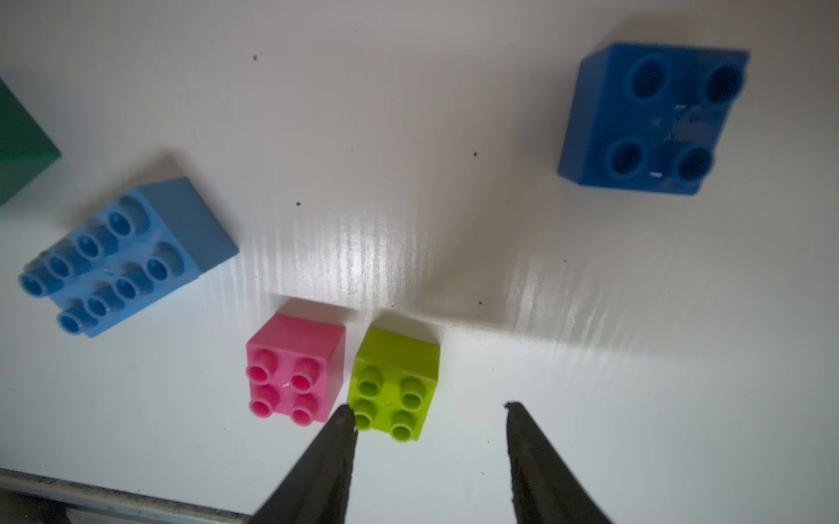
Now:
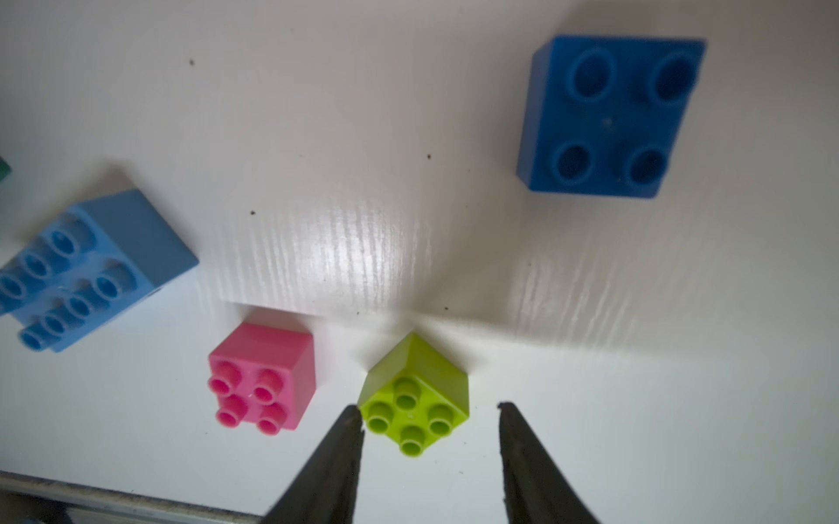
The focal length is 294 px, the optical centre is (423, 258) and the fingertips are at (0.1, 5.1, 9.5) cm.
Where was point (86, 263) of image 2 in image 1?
[136, 246]
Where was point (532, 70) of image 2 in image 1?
[579, 78]
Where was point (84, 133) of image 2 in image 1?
[141, 121]
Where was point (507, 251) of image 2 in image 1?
[542, 246]
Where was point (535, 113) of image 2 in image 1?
[587, 114]
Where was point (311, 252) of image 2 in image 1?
[353, 243]
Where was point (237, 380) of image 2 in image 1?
[274, 369]
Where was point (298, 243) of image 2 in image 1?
[340, 234]
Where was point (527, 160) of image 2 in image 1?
[576, 158]
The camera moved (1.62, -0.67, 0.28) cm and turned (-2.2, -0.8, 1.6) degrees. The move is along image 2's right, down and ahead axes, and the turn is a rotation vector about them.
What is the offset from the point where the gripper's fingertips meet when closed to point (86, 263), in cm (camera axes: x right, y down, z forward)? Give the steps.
In image 1: (136, 246)
Lens distortion: small
With the camera's turn undone = (136, 246) rotated by (2.2, 0.8, -1.6) degrees = (143, 243)
Parallax in x = 143 − 86 = 57 px
Pixels from centre = 143 − 423 = -280 px
Depth = (focal length × move right − pixels from centre × move ahead) / parallax = (294 × 1.62 − (-280) × 0.28) / 57 = (476.28 − (-78.4)) / 57 = 554.68 / 57 = 9.7 cm
Right of the camera = (x − centre x) × depth / focal length = (86 − 423) × 9.7 / 294 = -11.1 cm
Down from the camera = (y − centre y) × depth / focal length = (263 − 258) × 9.7 / 294 = 0.2 cm
Offset = (right, down, depth) − fingertips = (-11.1, 0.2, 9.7) − (0.1, 5.1, 9.5) = (-11.2, -4.9, 0.2) cm
If I closed now, would that point be between the fingertips? no
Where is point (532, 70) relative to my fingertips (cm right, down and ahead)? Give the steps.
In image 1: (579, 78)
Lens distortion: small
With the camera's turn undone = (579, 78) rotated by (2.2, 0.8, -1.6) degrees = (583, 56)
Parallax in x = 583 − 532 = 51 px
Pixels from centre = 583 − 423 = 160 px
Depth = (focal length × move right − pixels from centre × move ahead) / parallax = (294 × 1.62 − 160 × 0.28) / 51 = (476.28 − 44.8) / 51 = 431.48 / 51 = 8.5 cm
Right of the camera ≈ 3.1 cm
Down from the camera ≈ -5.0 cm
Offset = (right, down, depth) − fingertips = (3.1, -5.0, 8.5) − (0.1, 5.1, 9.5) = (3.0, -10.1, -1.0) cm
If I closed now, would that point be between the fingertips? no
